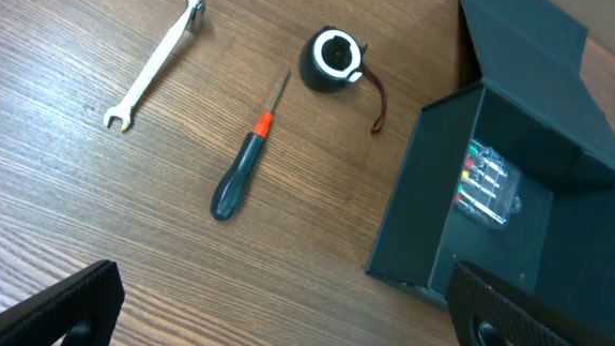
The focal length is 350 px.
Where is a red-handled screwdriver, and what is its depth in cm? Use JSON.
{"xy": [233, 186], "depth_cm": 28.0}
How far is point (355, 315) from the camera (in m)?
0.31
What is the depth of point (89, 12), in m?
0.28
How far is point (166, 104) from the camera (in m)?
0.29
